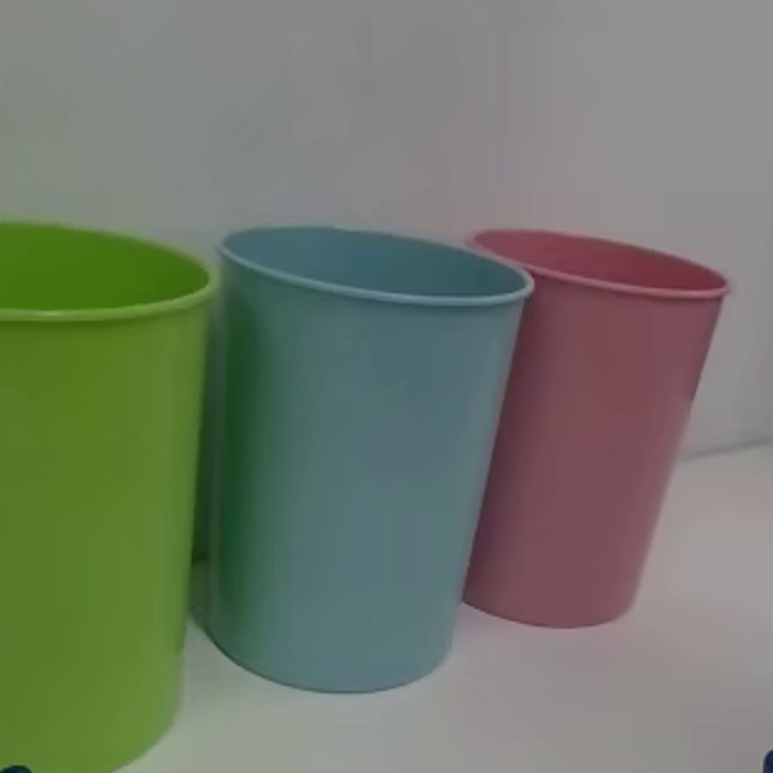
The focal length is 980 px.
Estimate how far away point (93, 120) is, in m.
0.501
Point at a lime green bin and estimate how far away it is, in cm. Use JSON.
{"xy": [3, 483], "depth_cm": 37.6}
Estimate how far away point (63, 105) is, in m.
0.491
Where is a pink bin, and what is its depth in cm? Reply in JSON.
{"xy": [587, 423], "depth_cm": 57.0}
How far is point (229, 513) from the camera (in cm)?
52.0
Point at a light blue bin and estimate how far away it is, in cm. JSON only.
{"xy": [349, 458], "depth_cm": 47.4}
